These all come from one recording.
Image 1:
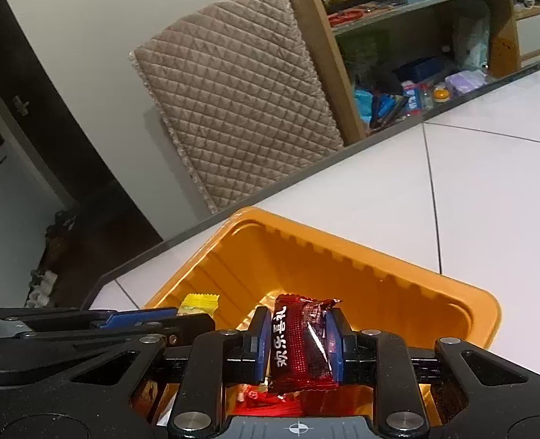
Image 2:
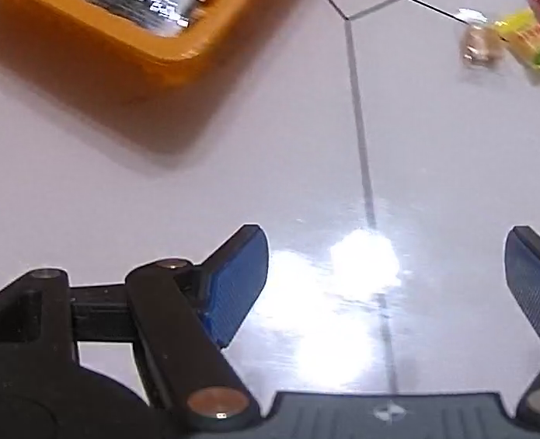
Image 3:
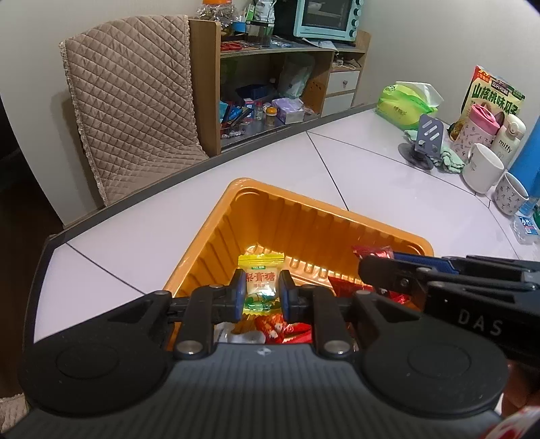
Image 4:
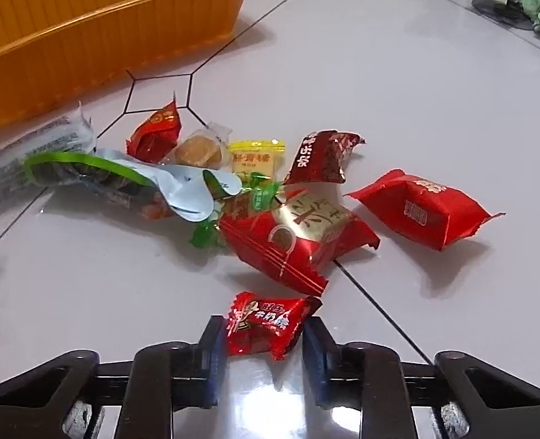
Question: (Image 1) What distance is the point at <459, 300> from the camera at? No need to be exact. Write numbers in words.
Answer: seventeen centimetres

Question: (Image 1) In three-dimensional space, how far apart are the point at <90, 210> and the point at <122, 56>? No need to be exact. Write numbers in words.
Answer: one hundred ninety-three centimetres

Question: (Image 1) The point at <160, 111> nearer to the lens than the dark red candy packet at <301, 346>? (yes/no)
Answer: no

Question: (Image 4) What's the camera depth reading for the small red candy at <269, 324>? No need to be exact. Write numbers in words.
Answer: fifteen centimetres

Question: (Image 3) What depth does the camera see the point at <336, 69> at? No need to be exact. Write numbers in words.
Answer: one hundred four centimetres

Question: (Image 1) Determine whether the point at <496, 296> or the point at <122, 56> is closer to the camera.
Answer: the point at <496, 296>

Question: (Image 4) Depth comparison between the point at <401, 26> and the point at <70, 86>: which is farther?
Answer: the point at <401, 26>

